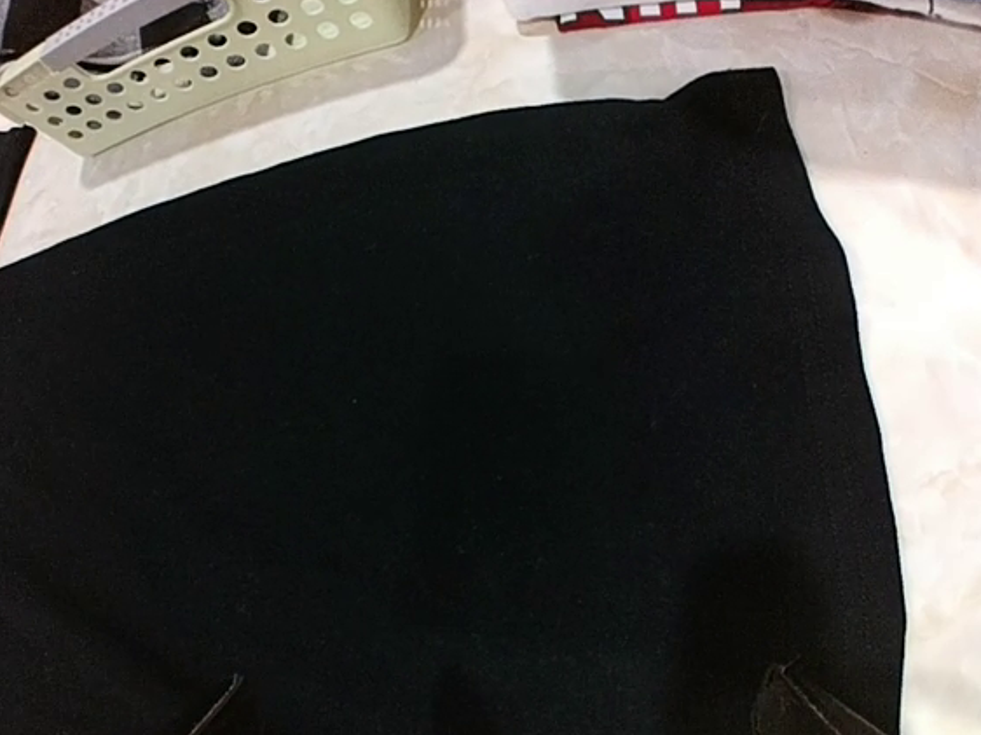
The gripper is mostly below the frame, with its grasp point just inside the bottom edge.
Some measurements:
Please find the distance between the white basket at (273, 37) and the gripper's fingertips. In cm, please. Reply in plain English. Straight-line range from the fingertips to the white basket at (273, 37): 25.1 centimetres.
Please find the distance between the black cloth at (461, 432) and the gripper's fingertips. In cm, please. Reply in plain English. Straight-line range from the fingertips to the black cloth at (461, 432): 9.8 centimetres.
